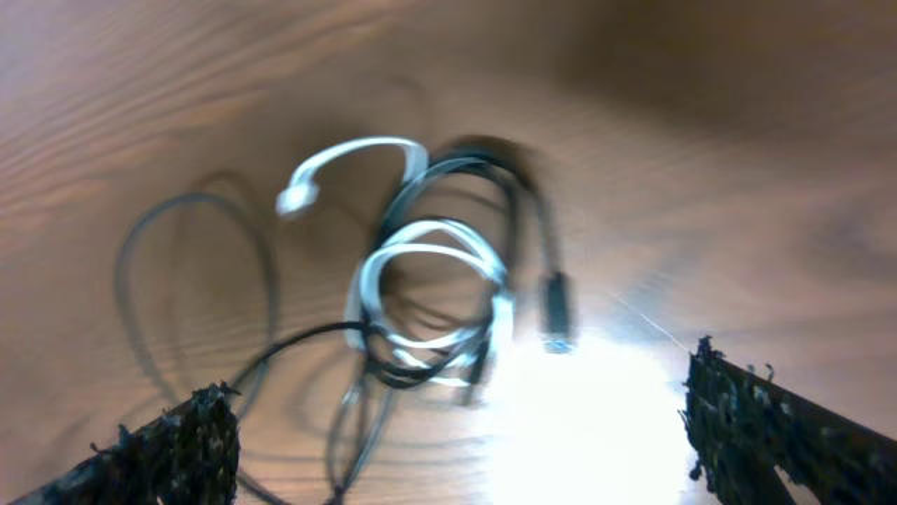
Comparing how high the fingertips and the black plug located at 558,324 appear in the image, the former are lower.
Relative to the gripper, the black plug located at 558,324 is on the right.
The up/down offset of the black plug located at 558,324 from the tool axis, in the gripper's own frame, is 7 centimetres down.
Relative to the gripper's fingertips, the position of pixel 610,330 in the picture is higher.
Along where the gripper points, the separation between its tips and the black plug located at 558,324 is 14 centimetres.
